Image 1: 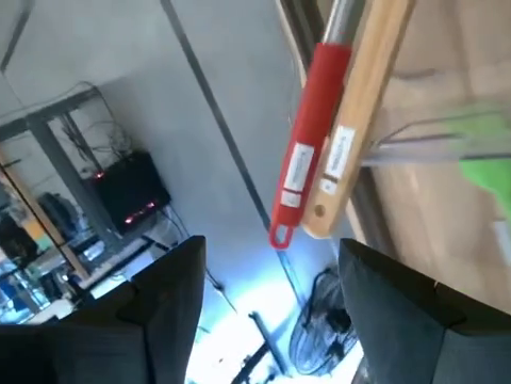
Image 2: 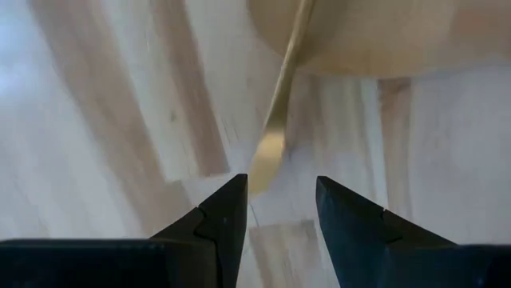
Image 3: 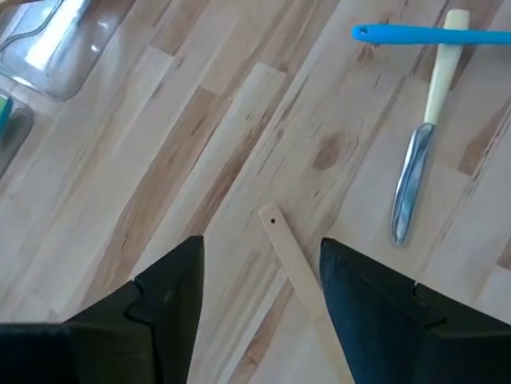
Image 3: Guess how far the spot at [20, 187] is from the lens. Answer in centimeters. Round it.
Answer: 38 centimeters.
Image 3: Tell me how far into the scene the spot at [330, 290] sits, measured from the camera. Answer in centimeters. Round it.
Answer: 10 centimeters.
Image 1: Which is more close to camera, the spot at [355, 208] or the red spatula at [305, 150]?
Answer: The red spatula at [305, 150].
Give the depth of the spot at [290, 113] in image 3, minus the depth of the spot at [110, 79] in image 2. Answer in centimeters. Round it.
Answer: 19 centimeters.
